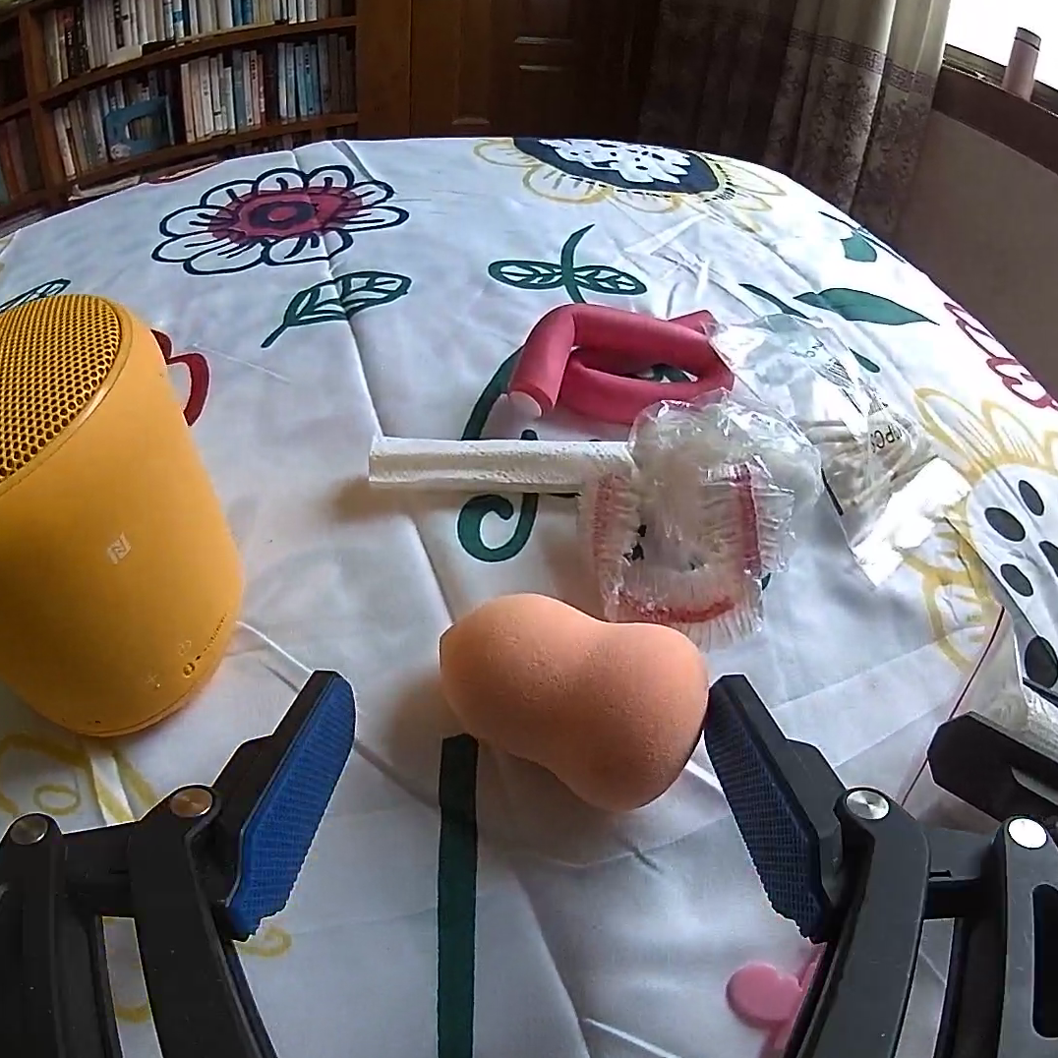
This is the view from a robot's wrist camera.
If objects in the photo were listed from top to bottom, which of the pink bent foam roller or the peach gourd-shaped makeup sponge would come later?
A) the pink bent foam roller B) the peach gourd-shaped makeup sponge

B

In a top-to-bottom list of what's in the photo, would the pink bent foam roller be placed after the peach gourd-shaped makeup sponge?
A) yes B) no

B

